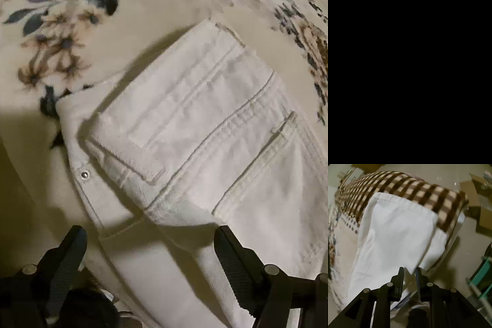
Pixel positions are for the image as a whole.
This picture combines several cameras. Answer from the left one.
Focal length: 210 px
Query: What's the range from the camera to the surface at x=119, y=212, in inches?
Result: about 5.3 in
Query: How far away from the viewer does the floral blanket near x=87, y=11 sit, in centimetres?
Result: about 14.2 cm
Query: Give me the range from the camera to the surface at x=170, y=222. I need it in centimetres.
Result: about 12.9 cm
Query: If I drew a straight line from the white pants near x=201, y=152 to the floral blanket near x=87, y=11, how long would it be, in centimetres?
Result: about 16.4 cm
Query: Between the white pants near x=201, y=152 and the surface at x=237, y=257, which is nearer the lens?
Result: the surface at x=237, y=257
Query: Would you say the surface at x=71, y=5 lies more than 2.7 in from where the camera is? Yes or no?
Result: yes
